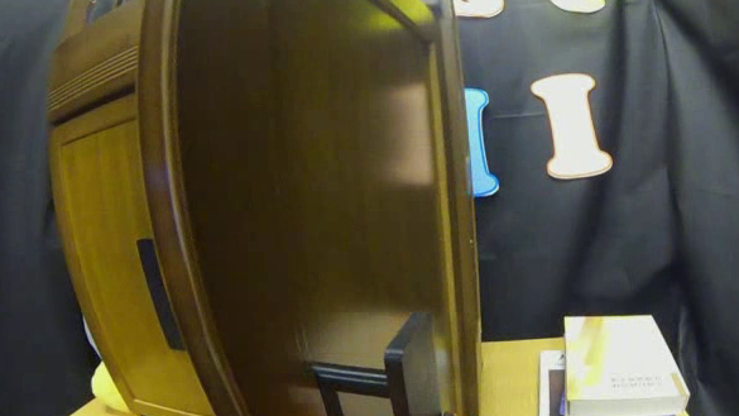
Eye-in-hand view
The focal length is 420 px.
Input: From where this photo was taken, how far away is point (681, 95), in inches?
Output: 25.8 in
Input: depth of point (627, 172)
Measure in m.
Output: 0.701 m
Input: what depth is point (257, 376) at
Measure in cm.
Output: 10.4 cm
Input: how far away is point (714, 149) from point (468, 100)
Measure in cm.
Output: 53.3 cm
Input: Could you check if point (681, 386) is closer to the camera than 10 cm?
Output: nope
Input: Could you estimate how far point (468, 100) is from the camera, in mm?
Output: 779 mm
